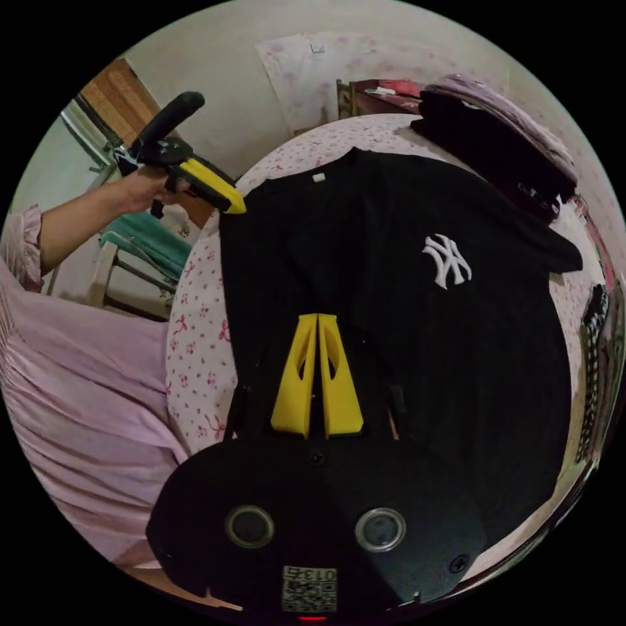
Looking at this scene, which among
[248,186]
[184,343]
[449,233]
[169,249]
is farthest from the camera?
[169,249]

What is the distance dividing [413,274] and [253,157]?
216.9 cm

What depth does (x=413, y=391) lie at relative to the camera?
174mm

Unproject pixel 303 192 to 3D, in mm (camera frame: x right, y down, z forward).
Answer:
(-19, -218, 275)

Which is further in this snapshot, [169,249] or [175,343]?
[169,249]

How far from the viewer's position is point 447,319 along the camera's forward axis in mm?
186

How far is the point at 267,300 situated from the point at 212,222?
247 millimetres

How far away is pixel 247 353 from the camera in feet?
0.718

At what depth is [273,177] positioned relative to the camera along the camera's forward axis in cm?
31.9

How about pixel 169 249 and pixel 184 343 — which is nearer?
pixel 184 343

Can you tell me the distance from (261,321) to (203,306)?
11.8 cm

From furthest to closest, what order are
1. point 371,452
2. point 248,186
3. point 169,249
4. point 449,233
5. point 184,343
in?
point 169,249 > point 248,186 > point 184,343 > point 449,233 > point 371,452

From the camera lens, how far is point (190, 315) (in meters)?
0.264

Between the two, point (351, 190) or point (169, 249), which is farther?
point (169, 249)

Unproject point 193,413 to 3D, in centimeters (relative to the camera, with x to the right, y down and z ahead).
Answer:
(-18.6, 14.7, 22.1)

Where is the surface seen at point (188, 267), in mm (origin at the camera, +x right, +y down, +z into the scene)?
(-243, -97, 296)

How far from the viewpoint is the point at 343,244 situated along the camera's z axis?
23.5 cm

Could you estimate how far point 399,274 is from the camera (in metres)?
0.211

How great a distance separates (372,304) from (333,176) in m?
0.251

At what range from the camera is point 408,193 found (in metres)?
0.234

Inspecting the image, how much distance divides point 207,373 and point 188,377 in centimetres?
4.4

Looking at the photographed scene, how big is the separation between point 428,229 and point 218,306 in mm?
333

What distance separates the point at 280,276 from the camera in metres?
0.238
